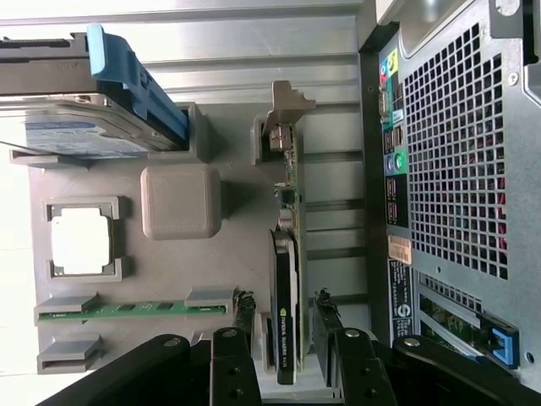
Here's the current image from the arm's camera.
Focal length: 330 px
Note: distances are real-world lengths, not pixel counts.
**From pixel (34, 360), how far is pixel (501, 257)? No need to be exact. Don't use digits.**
Three hundred thirty-nine millimetres

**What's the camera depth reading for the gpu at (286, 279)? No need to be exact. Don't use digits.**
One hundred ninety-three millimetres

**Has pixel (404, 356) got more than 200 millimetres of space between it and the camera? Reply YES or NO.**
NO

